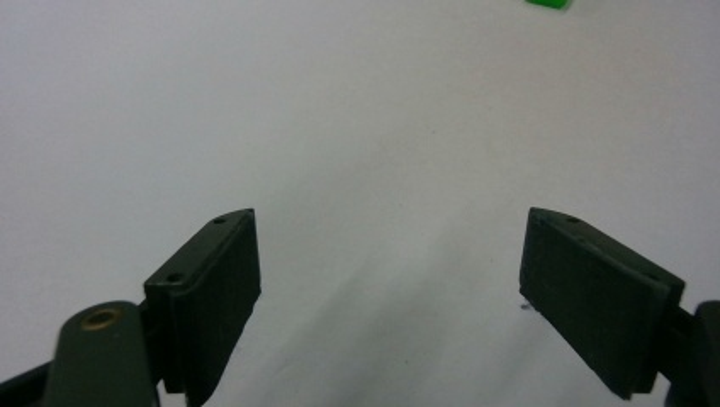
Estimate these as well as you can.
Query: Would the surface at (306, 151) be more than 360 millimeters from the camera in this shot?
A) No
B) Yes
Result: A) No
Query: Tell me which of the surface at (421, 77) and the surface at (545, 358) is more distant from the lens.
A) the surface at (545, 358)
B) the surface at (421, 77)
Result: B) the surface at (421, 77)
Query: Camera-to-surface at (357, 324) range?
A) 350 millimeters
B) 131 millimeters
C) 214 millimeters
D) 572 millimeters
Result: B) 131 millimeters
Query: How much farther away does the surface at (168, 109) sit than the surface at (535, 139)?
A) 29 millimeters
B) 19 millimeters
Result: A) 29 millimeters
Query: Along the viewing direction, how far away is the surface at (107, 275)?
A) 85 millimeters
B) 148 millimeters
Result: B) 148 millimeters
